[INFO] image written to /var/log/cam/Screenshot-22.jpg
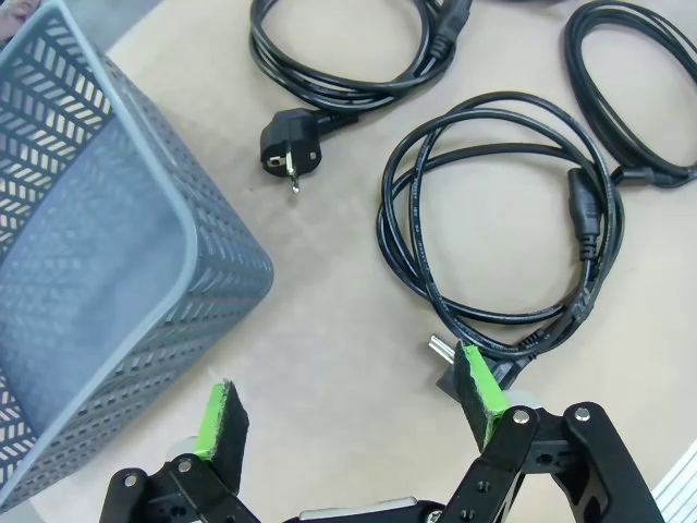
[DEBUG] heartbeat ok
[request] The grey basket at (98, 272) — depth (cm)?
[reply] 25.9 centimeters.
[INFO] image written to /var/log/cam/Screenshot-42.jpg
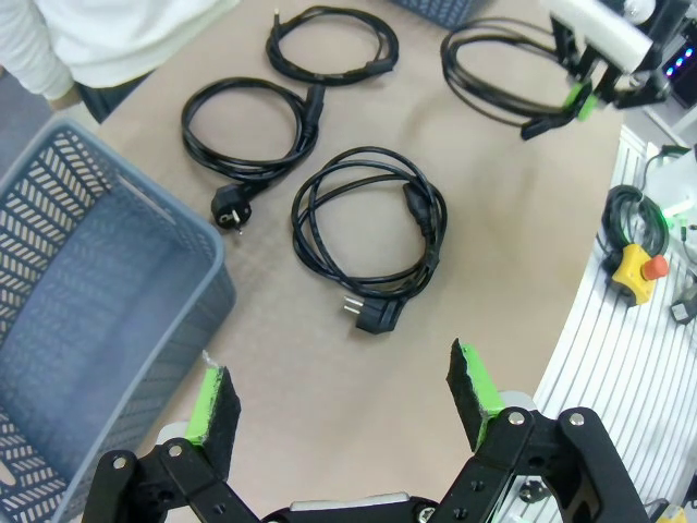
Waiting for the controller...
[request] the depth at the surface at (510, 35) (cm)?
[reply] About 52.7 centimeters from the camera.
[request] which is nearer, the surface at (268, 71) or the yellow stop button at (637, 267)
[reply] Looks like the surface at (268, 71).
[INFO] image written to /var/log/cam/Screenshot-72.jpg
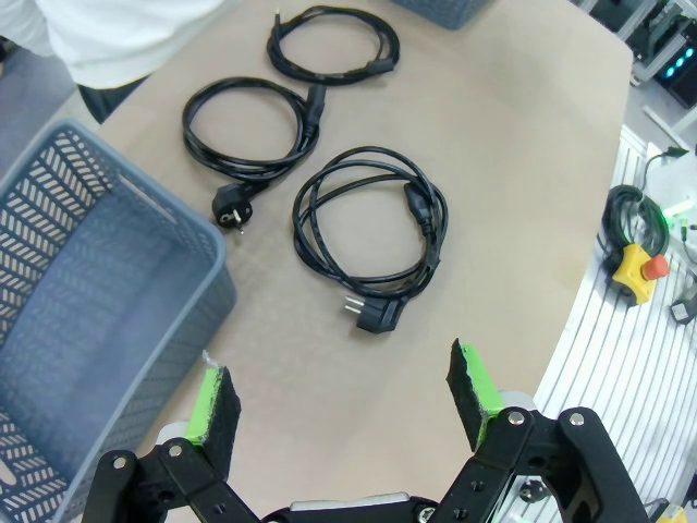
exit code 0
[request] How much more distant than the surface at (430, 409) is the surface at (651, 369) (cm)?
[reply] by 19.1 centimeters
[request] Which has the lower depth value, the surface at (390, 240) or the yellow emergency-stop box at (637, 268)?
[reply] the surface at (390, 240)
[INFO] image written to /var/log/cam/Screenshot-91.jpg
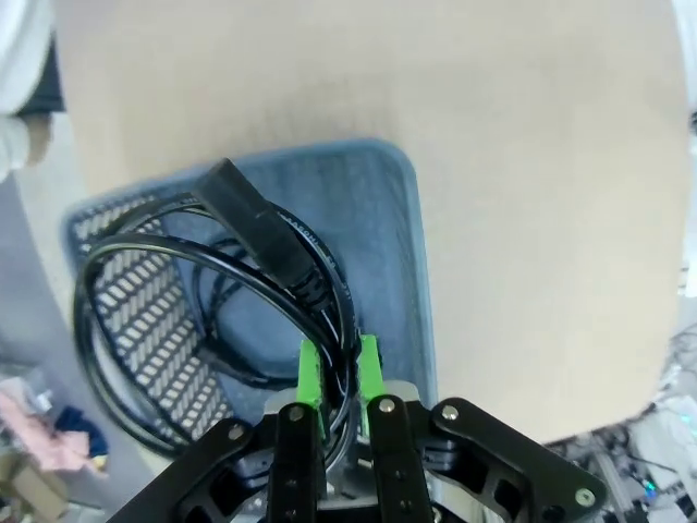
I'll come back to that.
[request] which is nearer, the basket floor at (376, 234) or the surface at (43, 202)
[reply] The basket floor at (376, 234) is nearer.
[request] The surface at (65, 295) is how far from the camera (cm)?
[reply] The camera is 144.6 centimeters from the surface at (65, 295).
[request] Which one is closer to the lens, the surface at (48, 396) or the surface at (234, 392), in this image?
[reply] The surface at (234, 392) is the nearer one.
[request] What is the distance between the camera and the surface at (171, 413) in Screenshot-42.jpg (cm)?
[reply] 33.1 centimeters from the camera.
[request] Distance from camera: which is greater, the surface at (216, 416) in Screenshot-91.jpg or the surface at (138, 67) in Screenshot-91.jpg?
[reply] My answer is the surface at (216, 416) in Screenshot-91.jpg.
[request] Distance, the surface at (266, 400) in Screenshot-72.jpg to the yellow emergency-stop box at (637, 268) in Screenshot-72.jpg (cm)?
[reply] Looks like 60.1 centimeters.
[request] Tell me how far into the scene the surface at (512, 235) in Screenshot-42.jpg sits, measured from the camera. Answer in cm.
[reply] About 42.4 centimeters.
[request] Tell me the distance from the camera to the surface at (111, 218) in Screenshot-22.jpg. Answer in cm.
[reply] 26.0 centimeters or so.
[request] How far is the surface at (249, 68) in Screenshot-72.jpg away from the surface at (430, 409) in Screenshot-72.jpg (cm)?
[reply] roughly 44.9 centimeters
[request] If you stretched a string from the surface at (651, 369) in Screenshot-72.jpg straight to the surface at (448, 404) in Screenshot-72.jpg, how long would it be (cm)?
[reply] ~49.3 centimeters
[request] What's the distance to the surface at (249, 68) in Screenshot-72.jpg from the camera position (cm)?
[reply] 44.7 centimeters.
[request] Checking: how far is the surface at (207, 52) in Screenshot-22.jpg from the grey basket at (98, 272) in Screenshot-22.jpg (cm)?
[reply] 19.2 centimeters or so.
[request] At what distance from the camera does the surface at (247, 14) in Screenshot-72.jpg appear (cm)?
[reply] It's 47.5 centimeters away.
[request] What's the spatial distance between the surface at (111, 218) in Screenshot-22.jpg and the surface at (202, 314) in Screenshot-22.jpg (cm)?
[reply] I'd say 15.8 centimeters.
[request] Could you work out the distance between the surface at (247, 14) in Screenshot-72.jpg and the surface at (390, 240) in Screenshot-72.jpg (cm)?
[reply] approx 39.2 centimeters
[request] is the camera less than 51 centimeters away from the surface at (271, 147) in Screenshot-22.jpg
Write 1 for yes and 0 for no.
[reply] 1
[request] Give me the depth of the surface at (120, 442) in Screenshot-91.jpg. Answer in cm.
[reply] Approximately 182.4 centimeters.
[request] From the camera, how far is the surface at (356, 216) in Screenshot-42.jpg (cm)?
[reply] It's 40.7 centimeters away.
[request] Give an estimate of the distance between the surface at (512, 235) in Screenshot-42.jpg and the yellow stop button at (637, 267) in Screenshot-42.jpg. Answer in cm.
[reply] It comes to 31.9 centimeters.
